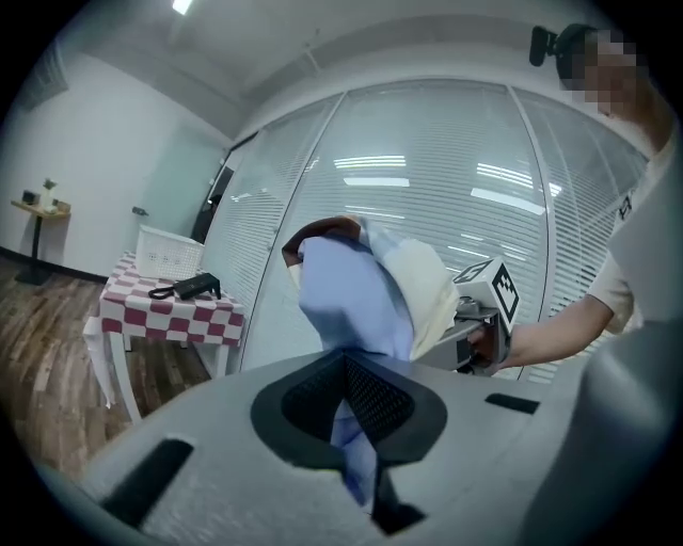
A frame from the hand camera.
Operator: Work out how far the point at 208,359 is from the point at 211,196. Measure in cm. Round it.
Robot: 225 cm
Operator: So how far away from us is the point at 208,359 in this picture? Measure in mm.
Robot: 872 mm
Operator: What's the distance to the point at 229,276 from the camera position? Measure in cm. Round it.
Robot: 97 cm
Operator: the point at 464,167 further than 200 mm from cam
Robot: yes
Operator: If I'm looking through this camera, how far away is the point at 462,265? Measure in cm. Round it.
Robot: 45 cm
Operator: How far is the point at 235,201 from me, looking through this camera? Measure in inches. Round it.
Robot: 46 in
